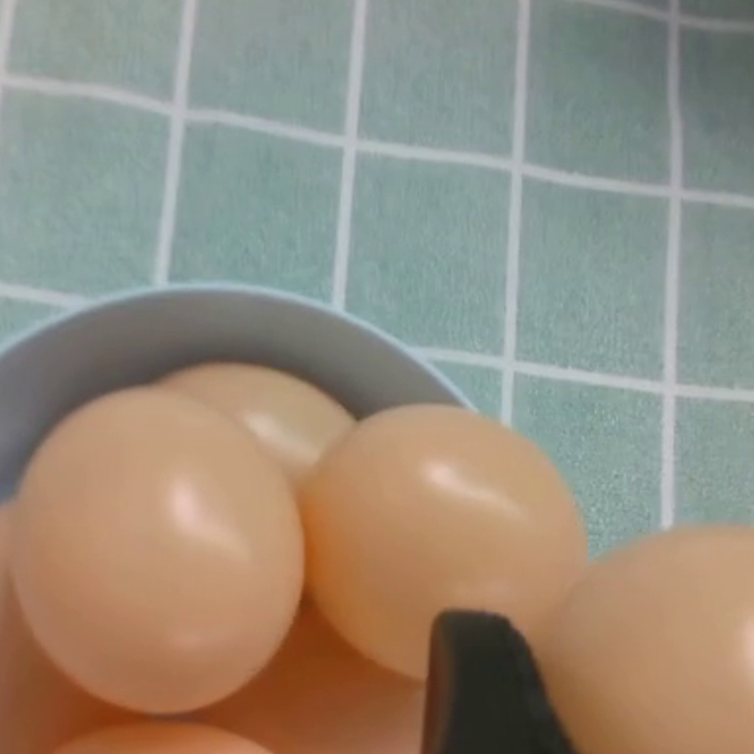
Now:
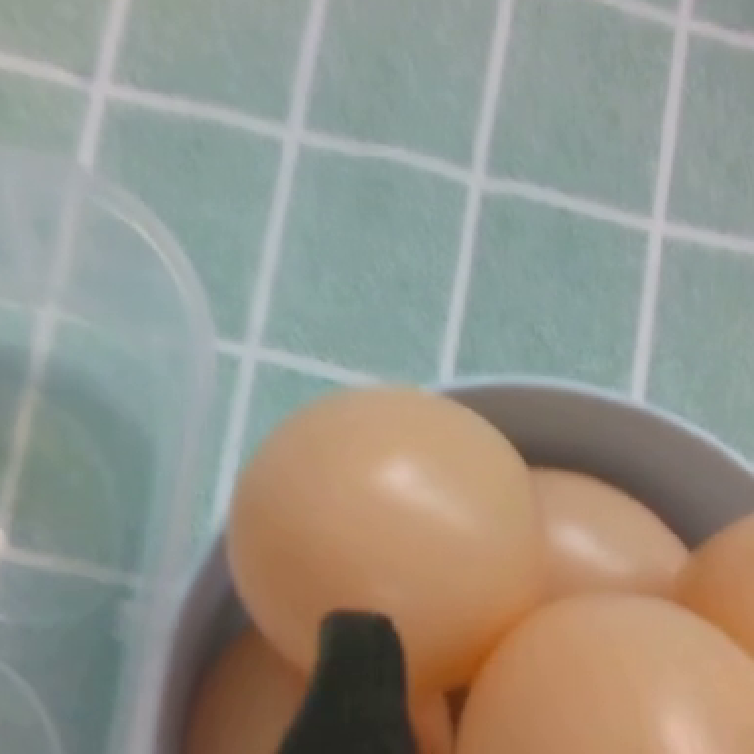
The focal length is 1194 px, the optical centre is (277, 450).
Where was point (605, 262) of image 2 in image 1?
[303, 179]
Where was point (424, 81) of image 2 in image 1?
[120, 23]
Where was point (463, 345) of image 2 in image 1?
[174, 263]
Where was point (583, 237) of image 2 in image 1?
[281, 156]
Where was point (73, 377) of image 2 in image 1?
out of view
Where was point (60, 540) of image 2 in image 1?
out of view
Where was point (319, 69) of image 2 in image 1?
[18, 17]
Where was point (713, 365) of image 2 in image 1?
[409, 265]
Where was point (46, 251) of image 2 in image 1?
out of view
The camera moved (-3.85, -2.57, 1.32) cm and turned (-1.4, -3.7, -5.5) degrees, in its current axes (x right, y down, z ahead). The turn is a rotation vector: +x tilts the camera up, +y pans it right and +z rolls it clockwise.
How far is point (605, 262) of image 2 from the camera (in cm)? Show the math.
In image 1: (303, 179)
Lens distortion: small
Without the rotation = (303, 179) rotated by (1.4, 3.7, 5.5) degrees = (408, 154)
Parallax in x = 408 - 605 = -197 px
Pixels from centre = 408 - 277 = 131 px
Depth = (focal length * move right - pixels from centre * move ahead) / parallax = (1194 * (-3.85) - 131 * 1.32) / (-197) = (-4596.9 - 172.92) / (-197) = -4769.82 / (-197) = 24.2 cm
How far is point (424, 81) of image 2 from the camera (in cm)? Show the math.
In image 1: (120, 23)
Lens distortion: small
Without the rotation = (120, 23) rotated by (1.4, 3.7, 5.5) degrees = (240, -17)
Parallax in x = 240 - 424 = -184 px
Pixels from centre = 240 - 277 = -37 px
Depth = (focal length * move right - pixels from centre * move ahead) / parallax = (1194 * (-3.85) - (-37) * 1.32) / (-184) = (-4596.9 - (-48.84)) / (-184) = -4548.06 / (-184) = 24.7 cm
